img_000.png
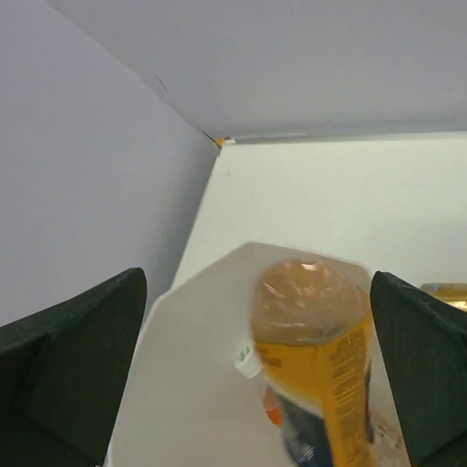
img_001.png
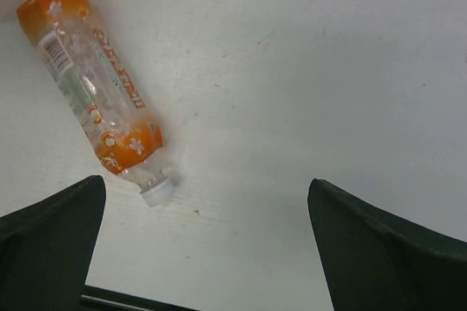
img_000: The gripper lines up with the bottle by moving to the right.
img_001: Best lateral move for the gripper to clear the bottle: right.
